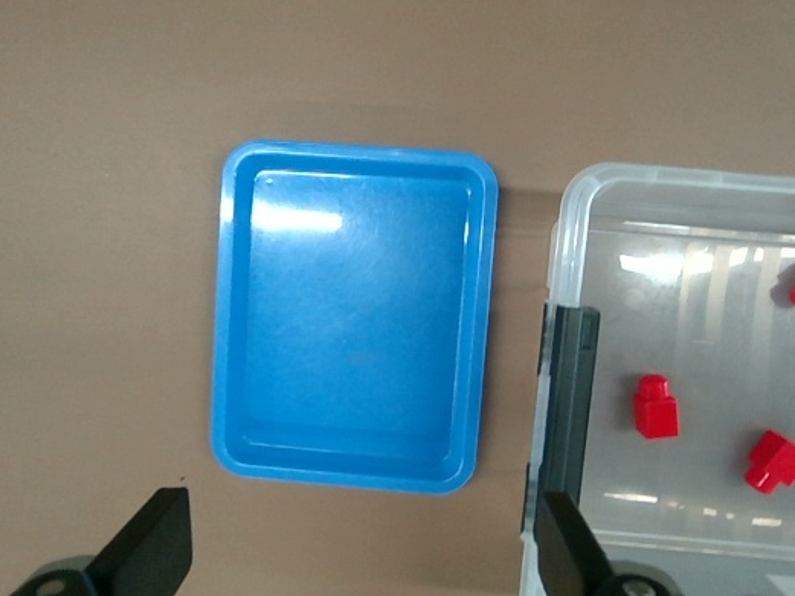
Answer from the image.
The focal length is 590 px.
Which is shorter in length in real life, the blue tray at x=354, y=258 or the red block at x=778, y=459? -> The red block.
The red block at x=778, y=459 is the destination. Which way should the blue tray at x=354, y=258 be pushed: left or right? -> Right.
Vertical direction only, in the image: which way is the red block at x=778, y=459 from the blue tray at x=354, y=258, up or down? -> Down.
